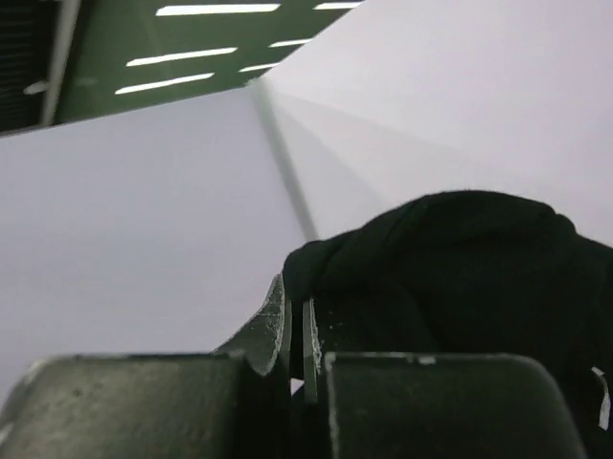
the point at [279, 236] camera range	43.9 in
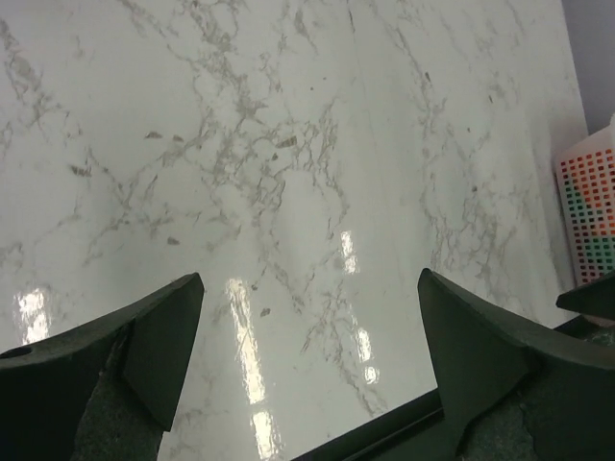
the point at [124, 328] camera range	3.5 in
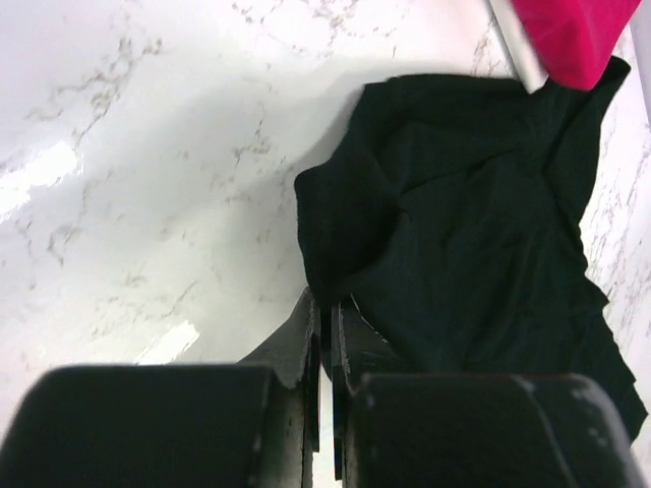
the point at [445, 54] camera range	12.8 in
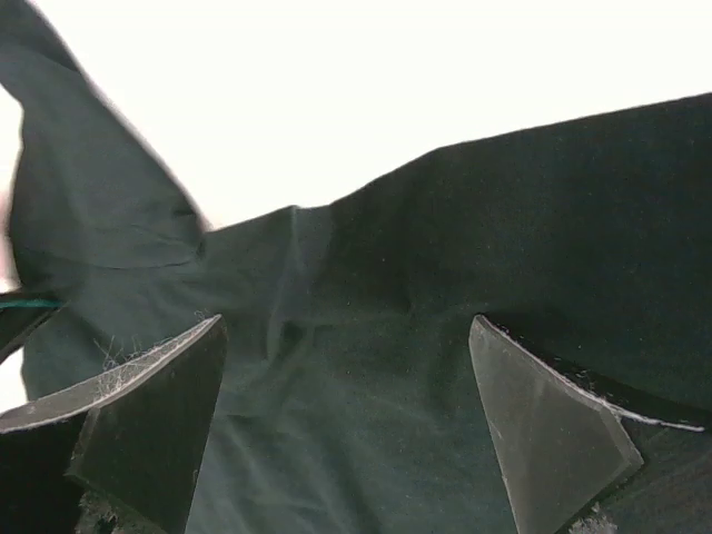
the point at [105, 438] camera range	3.0 in
